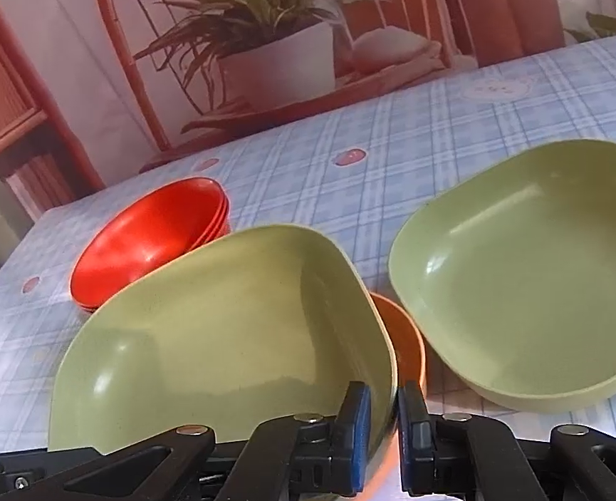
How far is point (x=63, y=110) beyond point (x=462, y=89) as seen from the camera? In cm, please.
24.1
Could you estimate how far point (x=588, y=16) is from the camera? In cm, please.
52.0
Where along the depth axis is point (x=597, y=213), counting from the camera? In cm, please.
24.4
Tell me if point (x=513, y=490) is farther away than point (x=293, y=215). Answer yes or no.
no
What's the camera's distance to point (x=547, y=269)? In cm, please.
23.9
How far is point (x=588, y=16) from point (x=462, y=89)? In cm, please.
24.3
